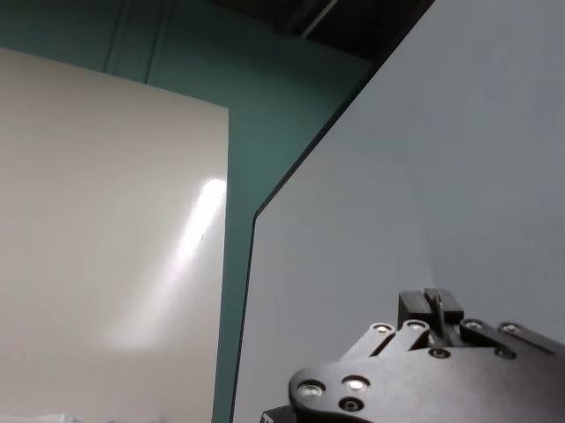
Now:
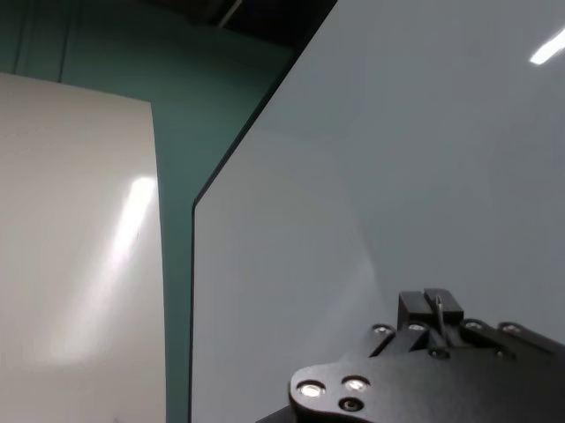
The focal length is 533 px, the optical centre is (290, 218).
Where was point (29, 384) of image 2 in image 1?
[87, 371]
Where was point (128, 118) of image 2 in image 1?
[205, 122]
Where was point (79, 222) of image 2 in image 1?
[150, 219]
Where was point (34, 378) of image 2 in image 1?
[93, 366]
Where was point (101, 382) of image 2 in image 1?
[154, 378]
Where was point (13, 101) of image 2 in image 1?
[101, 99]
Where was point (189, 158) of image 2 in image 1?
[260, 164]
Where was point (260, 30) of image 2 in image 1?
[342, 42]
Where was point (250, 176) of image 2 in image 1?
[312, 193]
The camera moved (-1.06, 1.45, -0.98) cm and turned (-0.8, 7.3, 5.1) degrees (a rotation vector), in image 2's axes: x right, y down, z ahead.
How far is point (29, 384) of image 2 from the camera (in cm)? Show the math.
Match in image 1: (87, 371)
Lens distortion: small
Corrected for the turn = (87, 371) rotated by (0.8, -7.3, -5.1) degrees = (21, 393)
Shift in y = 393 − 384 = 9 px, too small to triangulate
Depth ≈ 111.0 cm
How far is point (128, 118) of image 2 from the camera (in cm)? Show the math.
Match in image 1: (205, 122)
Lens distortion: small
Corrected for the turn = (205, 122) rotated by (0.8, -7.3, -5.1) degrees = (124, 123)
Shift in y = 123 − 118 = 5 px, too small to triangulate
Depth ≈ 178.0 cm
